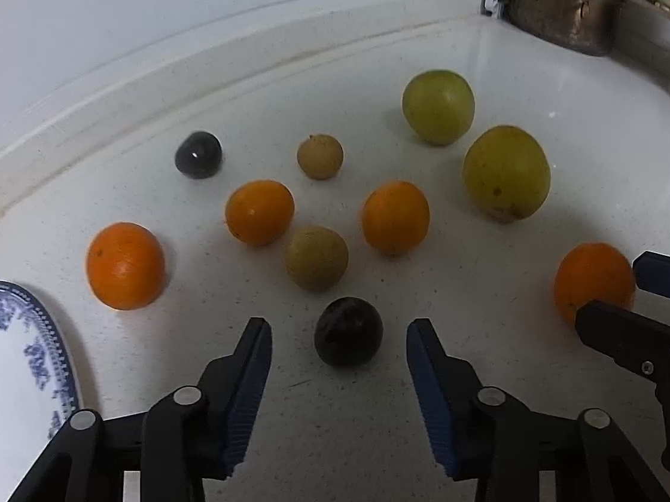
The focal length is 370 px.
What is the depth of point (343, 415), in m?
0.125
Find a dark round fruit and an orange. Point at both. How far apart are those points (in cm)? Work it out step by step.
Dark round fruit: at (347, 339), depth ≈ 12.7 cm
Orange: at (125, 255), depth ≈ 13.9 cm
Difference across the image ≈ 9.9 cm
Depth difference = 13.9 - 12.7 = 1.2 cm
Distance = √(difference across the image² + depth difference²) = √(9.9² + 1.2²) = 10.0 cm
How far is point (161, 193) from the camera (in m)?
0.212
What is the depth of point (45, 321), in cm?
13.4
